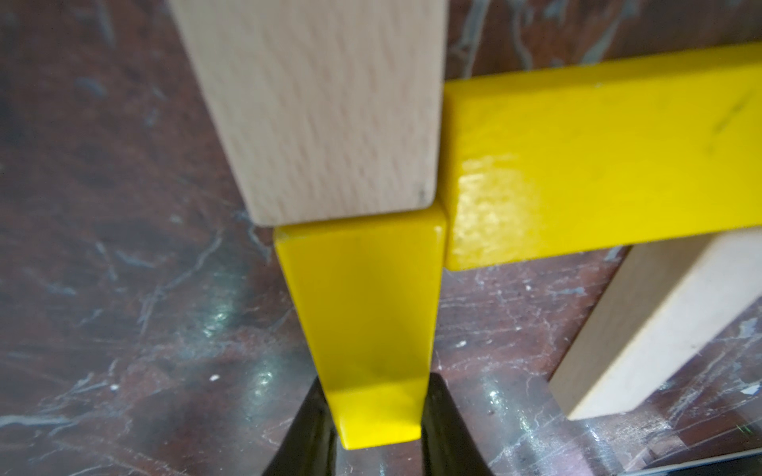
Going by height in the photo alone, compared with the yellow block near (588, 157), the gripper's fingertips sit lower.
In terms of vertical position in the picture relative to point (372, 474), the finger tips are further up.
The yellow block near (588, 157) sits 8.8 cm from the gripper's fingertips.
